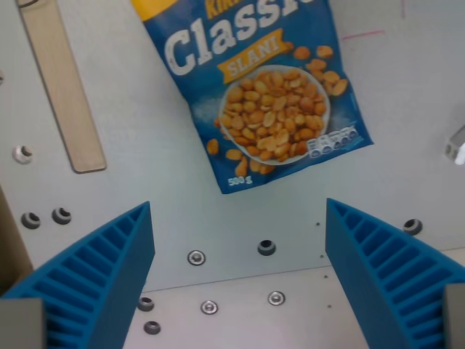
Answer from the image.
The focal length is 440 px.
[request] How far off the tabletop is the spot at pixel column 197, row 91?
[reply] 2.8 cm.
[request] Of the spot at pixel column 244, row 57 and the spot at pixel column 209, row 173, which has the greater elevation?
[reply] The spot at pixel column 244, row 57.
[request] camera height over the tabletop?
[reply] 37.6 cm.
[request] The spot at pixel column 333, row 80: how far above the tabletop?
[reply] 3.8 cm.
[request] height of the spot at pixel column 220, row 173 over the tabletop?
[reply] 1.9 cm.
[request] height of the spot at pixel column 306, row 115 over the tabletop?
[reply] 2.8 cm.
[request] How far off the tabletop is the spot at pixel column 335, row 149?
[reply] 2.9 cm.
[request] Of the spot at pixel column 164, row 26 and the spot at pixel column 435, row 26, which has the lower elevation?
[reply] The spot at pixel column 435, row 26.
